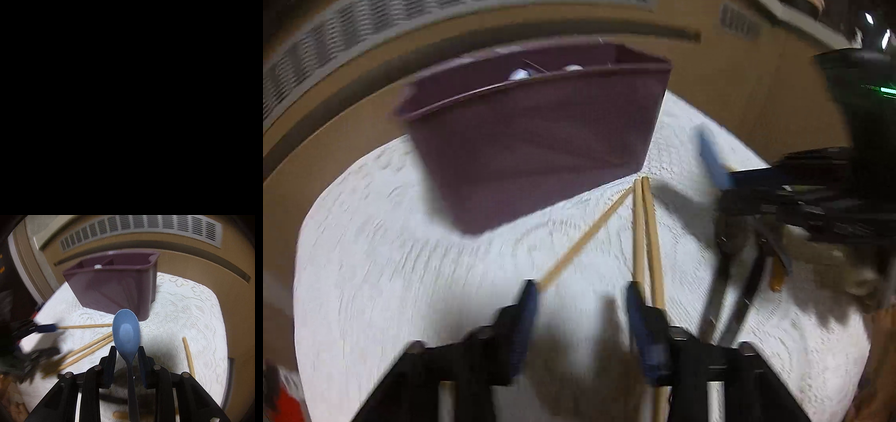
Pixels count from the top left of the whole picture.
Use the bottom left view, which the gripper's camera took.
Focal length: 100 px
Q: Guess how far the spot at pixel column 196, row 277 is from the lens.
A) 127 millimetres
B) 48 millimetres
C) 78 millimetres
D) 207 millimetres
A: D
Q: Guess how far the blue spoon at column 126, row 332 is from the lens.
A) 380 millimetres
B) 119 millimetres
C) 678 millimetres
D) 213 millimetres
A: B
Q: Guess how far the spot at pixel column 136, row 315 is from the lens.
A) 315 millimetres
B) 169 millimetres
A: B
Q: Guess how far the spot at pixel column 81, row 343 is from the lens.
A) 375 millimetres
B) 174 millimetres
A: B
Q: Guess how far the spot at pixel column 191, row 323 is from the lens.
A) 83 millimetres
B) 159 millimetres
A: B
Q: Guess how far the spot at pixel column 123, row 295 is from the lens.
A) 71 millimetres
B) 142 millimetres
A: B
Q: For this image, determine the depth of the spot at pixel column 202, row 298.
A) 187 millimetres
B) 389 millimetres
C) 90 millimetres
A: A
